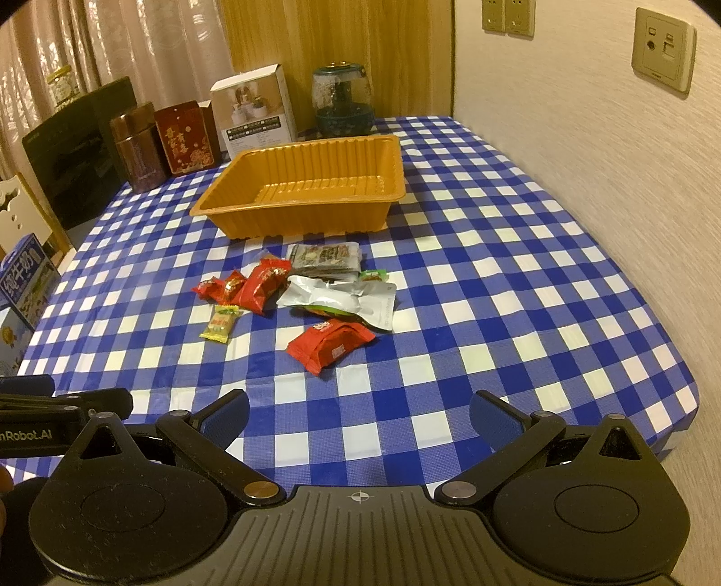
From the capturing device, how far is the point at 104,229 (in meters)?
0.53

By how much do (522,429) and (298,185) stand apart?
53.1 cm

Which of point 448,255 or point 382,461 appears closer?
point 382,461

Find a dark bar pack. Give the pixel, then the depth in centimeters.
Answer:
(326, 257), 36.3 centimeters

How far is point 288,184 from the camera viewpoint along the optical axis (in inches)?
21.29

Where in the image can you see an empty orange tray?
[392, 171]

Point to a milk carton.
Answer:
(22,288)

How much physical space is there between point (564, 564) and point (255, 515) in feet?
0.17

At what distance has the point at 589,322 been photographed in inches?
11.65

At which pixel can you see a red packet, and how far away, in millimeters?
[331, 345], 285 millimeters

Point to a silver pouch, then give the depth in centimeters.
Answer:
(347,299), 31.7 centimeters

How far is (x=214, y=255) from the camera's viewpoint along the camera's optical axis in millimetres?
430

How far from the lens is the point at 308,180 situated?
0.54 m

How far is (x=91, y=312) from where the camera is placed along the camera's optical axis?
0.37 metres

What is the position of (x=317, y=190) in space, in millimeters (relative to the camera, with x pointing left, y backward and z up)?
(68, -512, 193)

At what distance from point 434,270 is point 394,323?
87 millimetres

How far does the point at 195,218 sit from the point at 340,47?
493mm

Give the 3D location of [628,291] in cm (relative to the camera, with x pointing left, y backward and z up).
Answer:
(-32.8, -31.5, 2.5)

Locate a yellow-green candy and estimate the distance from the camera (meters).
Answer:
[221,322], 0.334 meters

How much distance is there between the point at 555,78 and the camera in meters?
0.35

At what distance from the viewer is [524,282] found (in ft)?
1.12

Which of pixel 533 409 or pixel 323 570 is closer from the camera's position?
pixel 323 570

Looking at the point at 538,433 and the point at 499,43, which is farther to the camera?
the point at 499,43
